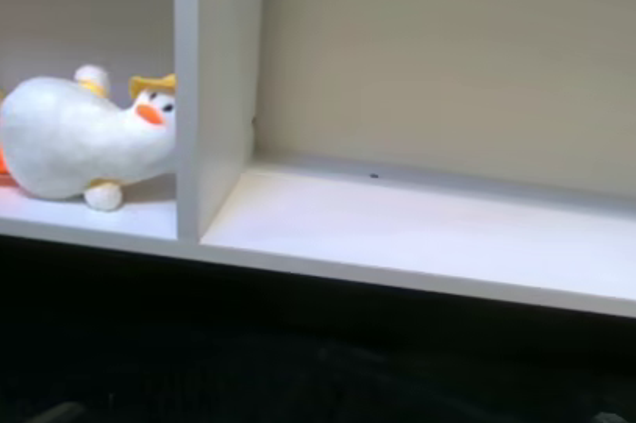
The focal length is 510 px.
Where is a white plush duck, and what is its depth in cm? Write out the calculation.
Position in the image: (85, 147)
Edge pixels: (40, 195), (54, 78)
Span in the image = sqrt((54 - 40)^2 + (195 - 78)^2) = 118 px
True span ≈ 7.2 cm
Distance from the camera = focal length * true span / span in the image = 510 * 7.2 / 118 = 31.1 cm
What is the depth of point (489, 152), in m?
0.480
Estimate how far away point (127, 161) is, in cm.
31.5
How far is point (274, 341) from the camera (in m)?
0.374
